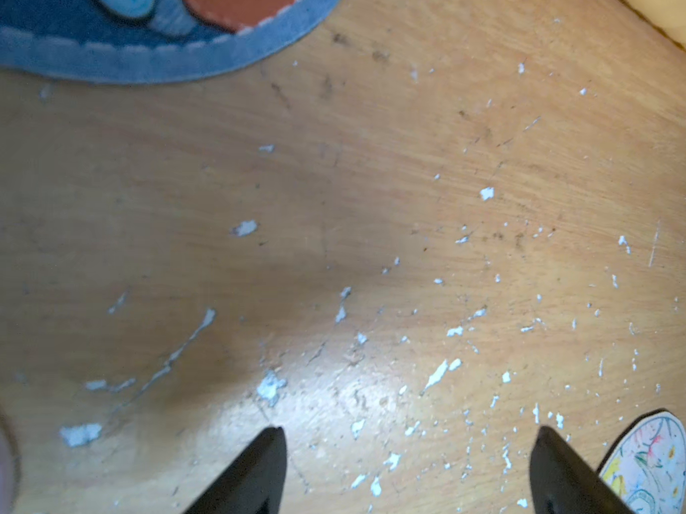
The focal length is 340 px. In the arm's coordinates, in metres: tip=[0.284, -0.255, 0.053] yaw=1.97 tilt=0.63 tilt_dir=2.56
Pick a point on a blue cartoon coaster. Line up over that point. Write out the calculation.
Blue cartoon coaster: at (101, 17)
Going straight down, the gripper lands at: (338, 376)
Error right in the image ~ -0.061 m
Error up in the image ~ 0.105 m
Image right, in the arm's axes = (cos(yaw), sin(yaw)) = (cos(1.97), sin(1.97)) = (-0.389, 0.921)
Image up, in the arm's axes = (-sin(yaw), cos(yaw)) = (-0.921, -0.389)
Move = error right * image right + error up * image up = -0.061 * (-0.389, 0.921) + 0.105 * (-0.921, -0.389) = (-0.073, -0.097) m
New position = tip + move = (0.284, -0.255) + (-0.073, -0.097) = (0.211, -0.352) m
Length of the move = sqrt((-0.073)**2 + (-0.097)**2) = 0.121 m
Lined up to begin with (within 0.02 m)? 0.121 >= 0.02, so no
